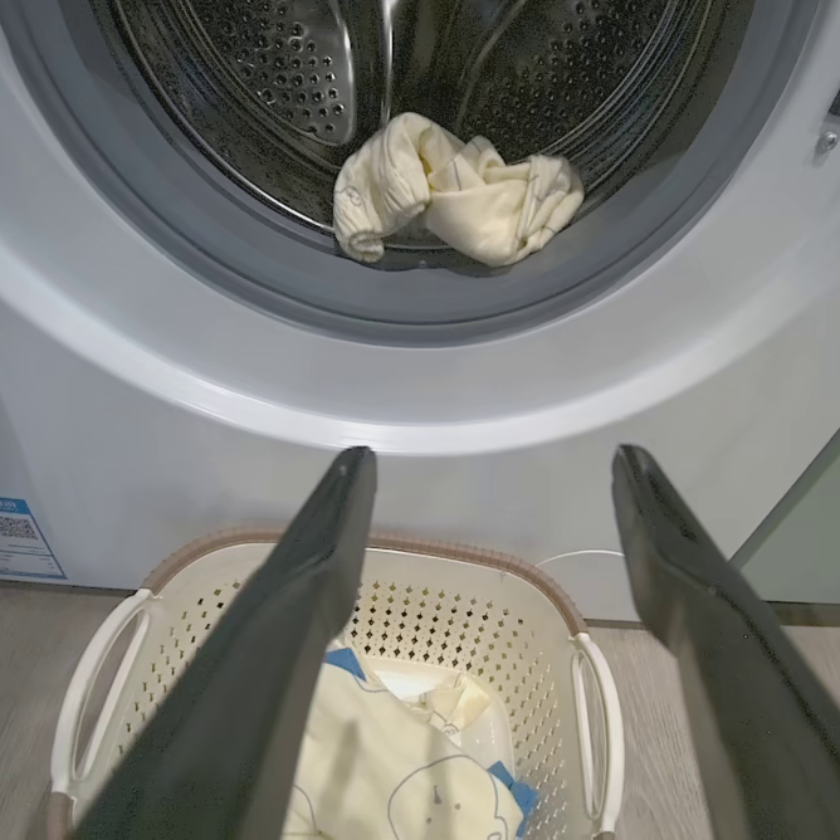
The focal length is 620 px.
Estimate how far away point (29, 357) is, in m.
0.32
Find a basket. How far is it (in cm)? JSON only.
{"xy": [462, 609], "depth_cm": 46.9}
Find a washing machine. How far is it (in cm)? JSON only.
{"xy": [807, 93], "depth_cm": 26.4}
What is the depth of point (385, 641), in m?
0.49
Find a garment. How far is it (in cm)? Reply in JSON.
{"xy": [494, 206], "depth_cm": 34.5}
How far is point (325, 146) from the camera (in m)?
0.36
